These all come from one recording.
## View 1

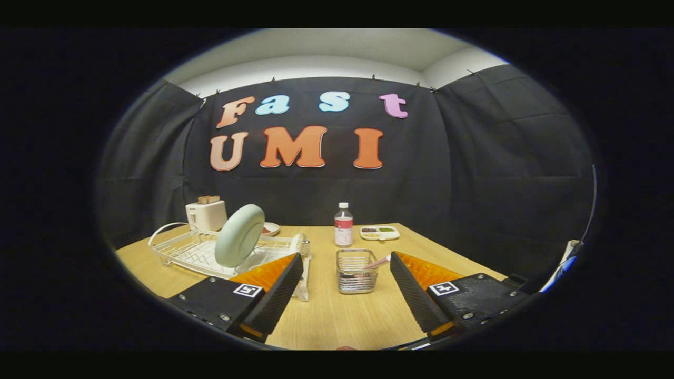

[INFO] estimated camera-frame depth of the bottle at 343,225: 23 inches.
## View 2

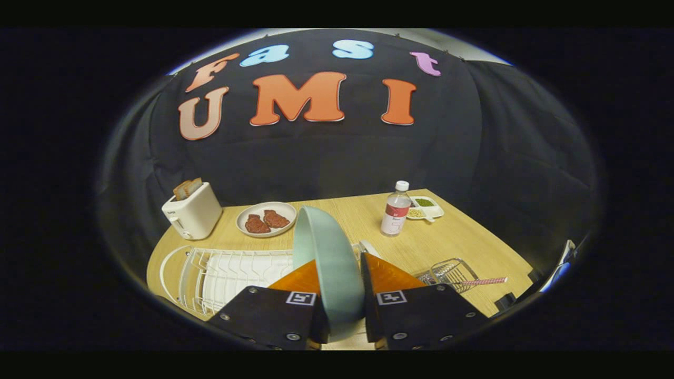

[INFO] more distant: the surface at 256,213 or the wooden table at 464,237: The surface at 256,213.
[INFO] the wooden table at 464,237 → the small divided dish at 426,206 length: 7 inches.
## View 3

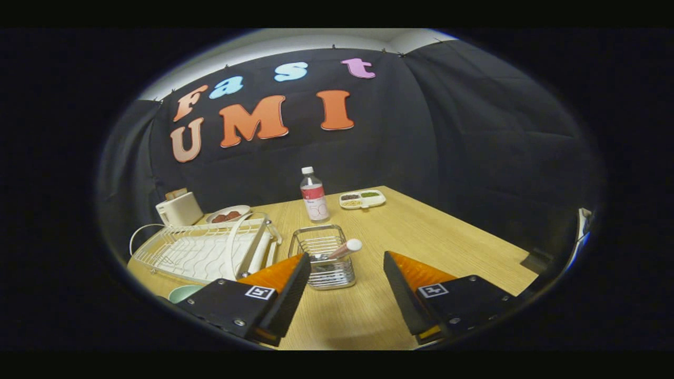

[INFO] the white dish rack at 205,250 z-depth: 16 inches.
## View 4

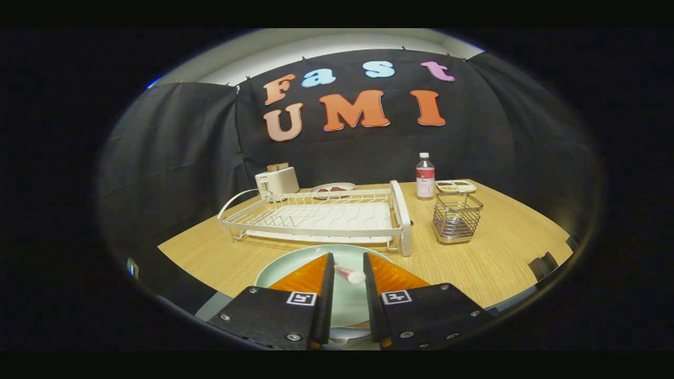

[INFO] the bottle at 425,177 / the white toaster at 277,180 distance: 22 inches.
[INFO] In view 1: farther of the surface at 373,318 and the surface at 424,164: The surface at 424,164.
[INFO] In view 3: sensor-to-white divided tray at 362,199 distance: 23 inches.
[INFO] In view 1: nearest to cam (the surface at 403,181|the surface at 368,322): The surface at 368,322.
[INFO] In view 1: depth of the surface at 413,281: 4 inches.
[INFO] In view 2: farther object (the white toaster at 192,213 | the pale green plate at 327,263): The white toaster.
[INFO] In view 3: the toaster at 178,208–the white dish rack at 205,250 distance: 14 inches.
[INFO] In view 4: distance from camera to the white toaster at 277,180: 30 inches.
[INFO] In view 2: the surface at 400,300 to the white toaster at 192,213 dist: 22 inches.
